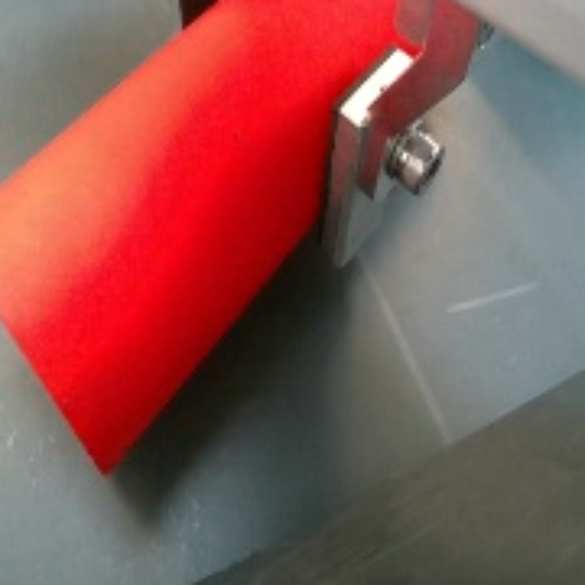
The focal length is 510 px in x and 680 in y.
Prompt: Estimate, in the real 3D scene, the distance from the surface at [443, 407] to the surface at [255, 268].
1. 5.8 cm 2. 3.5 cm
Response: 1

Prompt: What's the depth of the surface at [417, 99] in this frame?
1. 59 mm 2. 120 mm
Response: 2

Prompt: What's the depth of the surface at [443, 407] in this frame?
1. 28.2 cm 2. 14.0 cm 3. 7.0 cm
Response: 2

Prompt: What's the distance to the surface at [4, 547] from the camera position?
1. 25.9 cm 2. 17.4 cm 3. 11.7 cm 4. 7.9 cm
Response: 3

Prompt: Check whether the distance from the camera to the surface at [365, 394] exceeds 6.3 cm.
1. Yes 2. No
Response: 1

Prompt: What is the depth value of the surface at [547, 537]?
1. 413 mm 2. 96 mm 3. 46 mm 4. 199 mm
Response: 2

